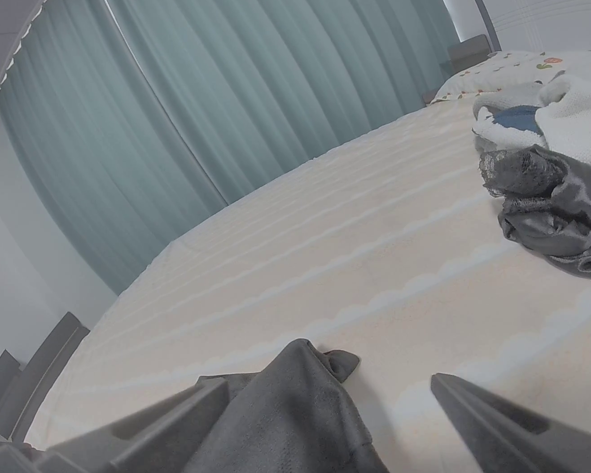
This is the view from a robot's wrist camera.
the spot at (187, 203) behind the spot at (345, 383) (depth): 1395 millimetres
camera range gap the spot at (329, 199) over the spot at (156, 339): 101 millimetres
distance the spot at (322, 108) to the spot at (187, 203): 1030 millimetres
distance camera to the spot at (144, 140): 1328 millimetres
the spot at (329, 199) / the spot at (156, 339) distance: 372 millimetres
the spot at (299, 98) depth value: 1192 millimetres
the spot at (322, 108) distance from viewpoint: 1205 millimetres
